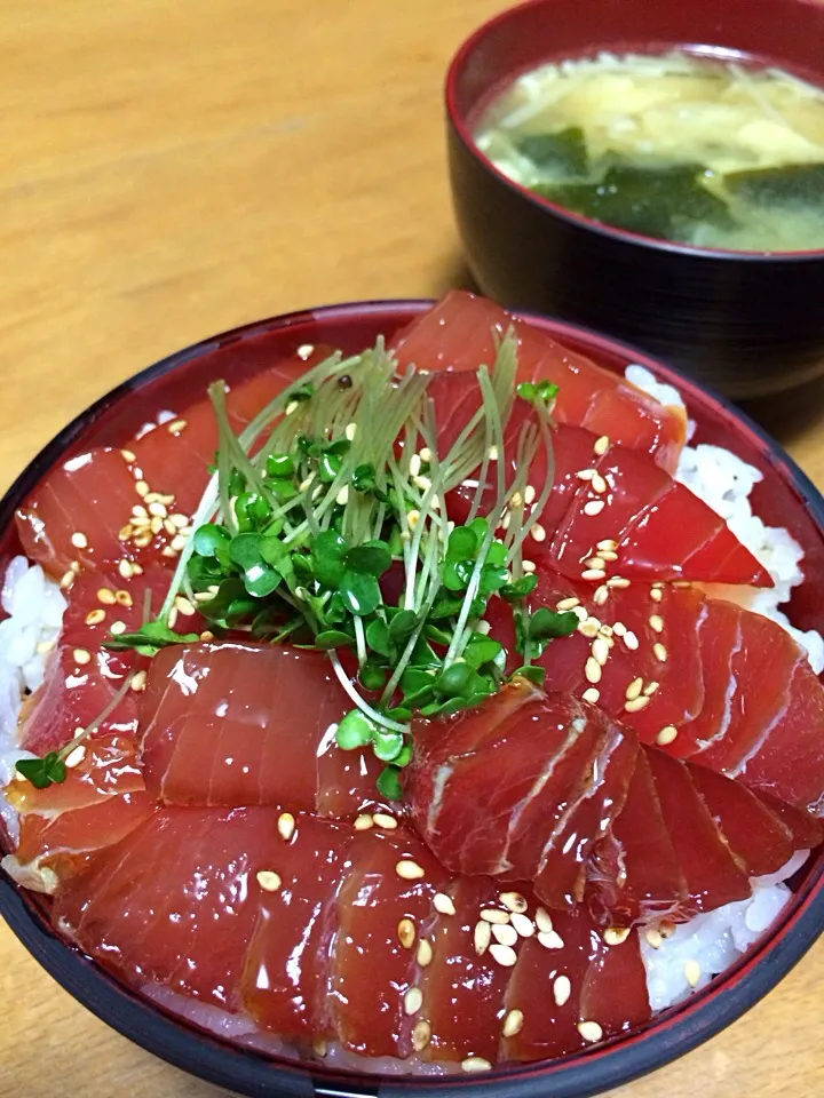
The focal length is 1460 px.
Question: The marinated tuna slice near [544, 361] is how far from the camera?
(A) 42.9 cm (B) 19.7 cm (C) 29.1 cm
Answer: (C) 29.1 cm

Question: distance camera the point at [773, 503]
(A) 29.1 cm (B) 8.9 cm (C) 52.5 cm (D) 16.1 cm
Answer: (A) 29.1 cm

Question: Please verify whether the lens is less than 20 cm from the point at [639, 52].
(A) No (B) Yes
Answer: (A) No

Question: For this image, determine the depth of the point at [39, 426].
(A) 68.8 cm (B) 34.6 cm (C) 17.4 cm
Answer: (B) 34.6 cm

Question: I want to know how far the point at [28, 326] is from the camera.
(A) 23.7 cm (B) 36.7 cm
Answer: (B) 36.7 cm

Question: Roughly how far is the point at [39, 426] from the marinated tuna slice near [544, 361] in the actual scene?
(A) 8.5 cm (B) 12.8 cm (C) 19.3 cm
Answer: (B) 12.8 cm

